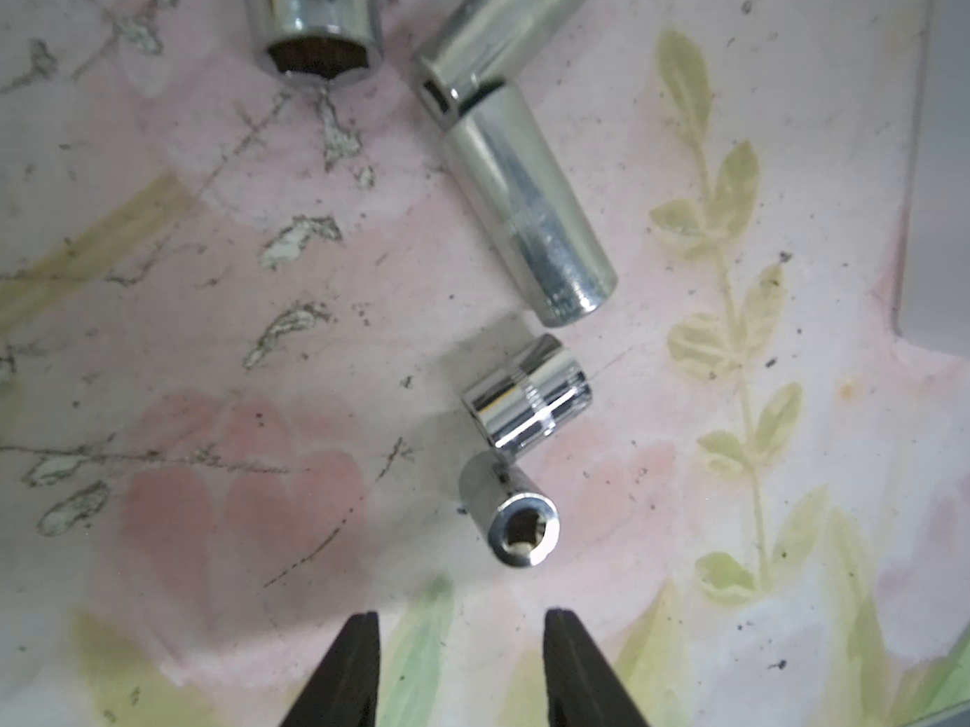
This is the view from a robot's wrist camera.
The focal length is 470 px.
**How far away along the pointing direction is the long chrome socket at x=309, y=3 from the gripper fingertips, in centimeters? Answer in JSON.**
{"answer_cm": 3}

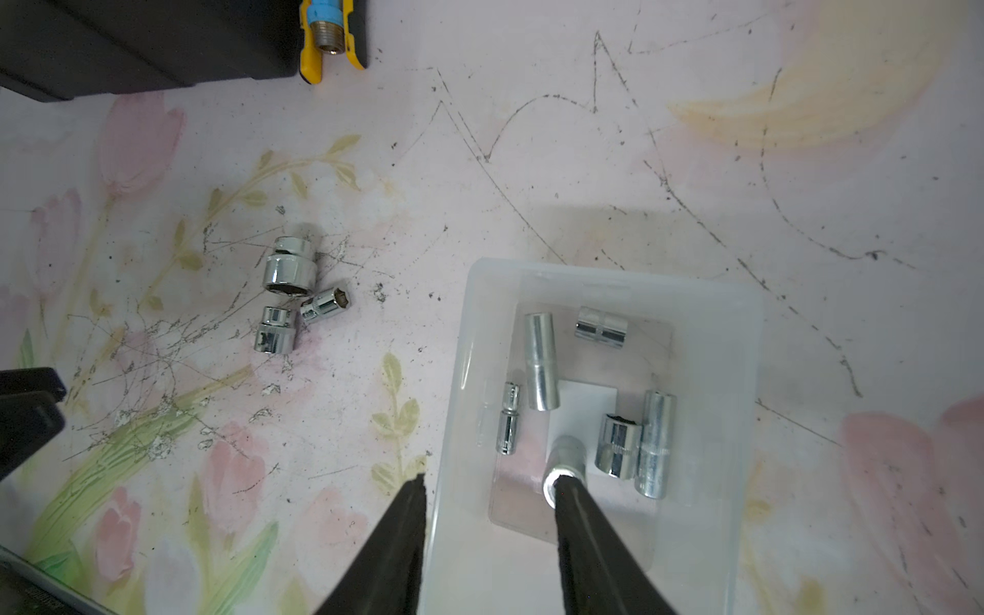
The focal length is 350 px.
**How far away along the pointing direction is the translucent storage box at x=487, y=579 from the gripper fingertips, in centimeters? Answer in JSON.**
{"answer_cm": 5}

